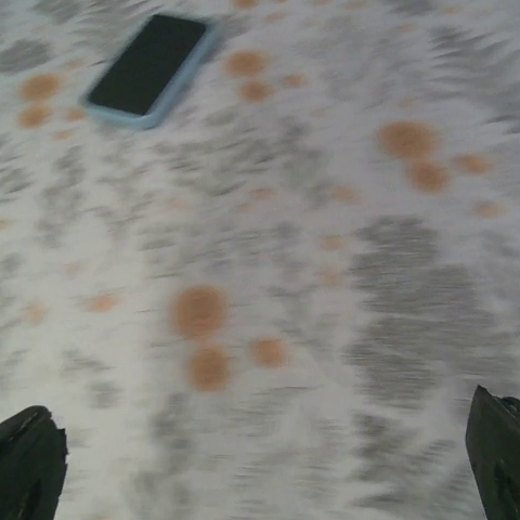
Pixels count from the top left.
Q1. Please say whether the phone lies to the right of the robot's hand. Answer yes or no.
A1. no

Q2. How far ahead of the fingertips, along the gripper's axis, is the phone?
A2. 393 millimetres

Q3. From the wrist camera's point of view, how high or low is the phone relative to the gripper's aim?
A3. up 54 millimetres

